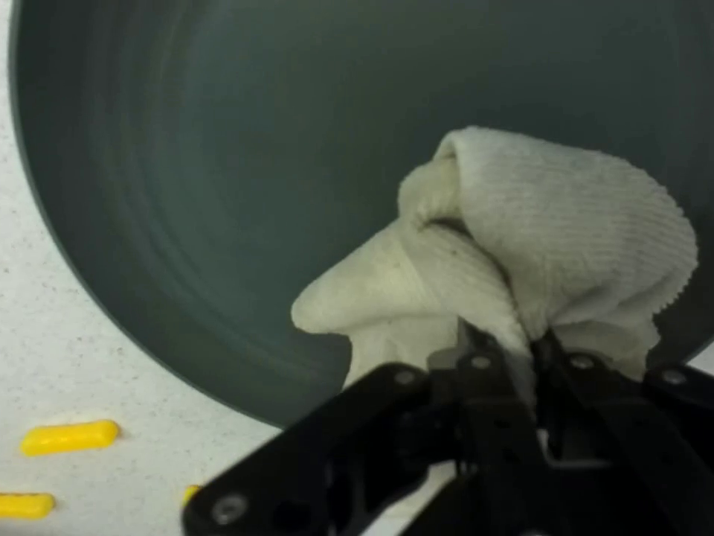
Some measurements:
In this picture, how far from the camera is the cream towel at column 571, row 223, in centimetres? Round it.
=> Roughly 13 centimetres from the viewpoint.
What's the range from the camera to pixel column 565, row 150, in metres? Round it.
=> 0.14 metres or so.
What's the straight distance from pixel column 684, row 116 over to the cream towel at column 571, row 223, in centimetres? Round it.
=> Best guess: 9 centimetres.
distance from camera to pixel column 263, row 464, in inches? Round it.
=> I'd say 4 inches.
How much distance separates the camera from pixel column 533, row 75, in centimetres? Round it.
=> Maybe 18 centimetres.
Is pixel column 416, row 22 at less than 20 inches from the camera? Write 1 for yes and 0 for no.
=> 1
